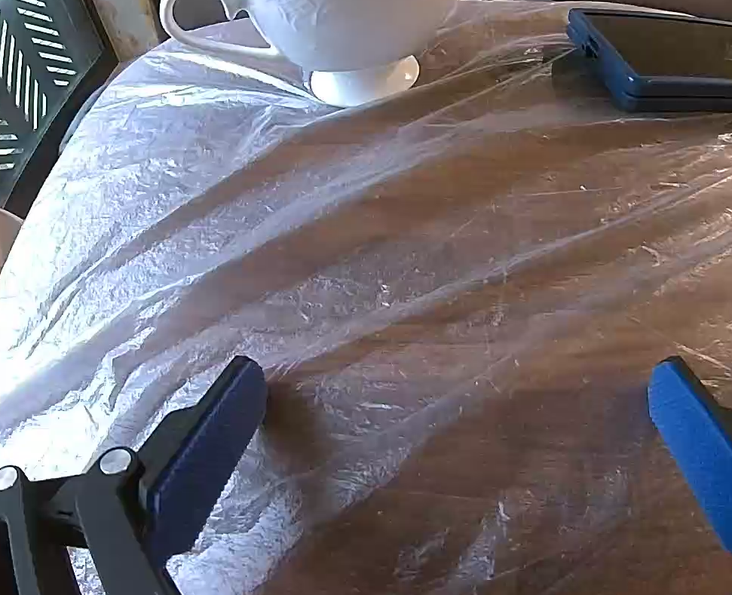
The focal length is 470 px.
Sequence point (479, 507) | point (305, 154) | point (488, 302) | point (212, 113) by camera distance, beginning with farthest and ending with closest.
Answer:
point (212, 113) > point (305, 154) > point (488, 302) > point (479, 507)

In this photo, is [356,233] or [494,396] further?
[356,233]

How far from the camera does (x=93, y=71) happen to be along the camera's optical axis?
106.8cm

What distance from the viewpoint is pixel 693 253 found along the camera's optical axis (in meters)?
0.114

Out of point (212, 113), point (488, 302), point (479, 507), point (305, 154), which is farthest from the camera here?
point (212, 113)

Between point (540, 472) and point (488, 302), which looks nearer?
point (540, 472)

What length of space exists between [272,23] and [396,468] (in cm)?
13.8

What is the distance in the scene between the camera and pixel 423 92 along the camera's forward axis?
16.4 centimetres

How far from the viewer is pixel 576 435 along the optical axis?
0.324ft

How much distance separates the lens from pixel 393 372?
0.376 feet

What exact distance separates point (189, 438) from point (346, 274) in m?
0.065

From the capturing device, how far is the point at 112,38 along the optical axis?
1.096 m

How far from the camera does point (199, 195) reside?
15.7 cm

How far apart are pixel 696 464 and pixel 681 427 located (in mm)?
10

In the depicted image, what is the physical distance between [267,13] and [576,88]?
0.120 m

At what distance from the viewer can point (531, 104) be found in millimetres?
153

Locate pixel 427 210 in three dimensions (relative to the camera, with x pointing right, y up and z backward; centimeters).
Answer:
(1.8, 2.6, -13.6)

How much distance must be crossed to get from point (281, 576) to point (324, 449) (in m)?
0.035

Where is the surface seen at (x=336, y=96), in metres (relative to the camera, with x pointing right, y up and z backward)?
(-0.013, 0.077, -0.167)

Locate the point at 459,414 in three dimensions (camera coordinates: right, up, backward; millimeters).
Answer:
(21, -28, -107)

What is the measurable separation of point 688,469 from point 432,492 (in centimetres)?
5.7

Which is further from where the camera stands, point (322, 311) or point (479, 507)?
point (322, 311)

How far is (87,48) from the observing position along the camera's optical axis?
105.7 cm
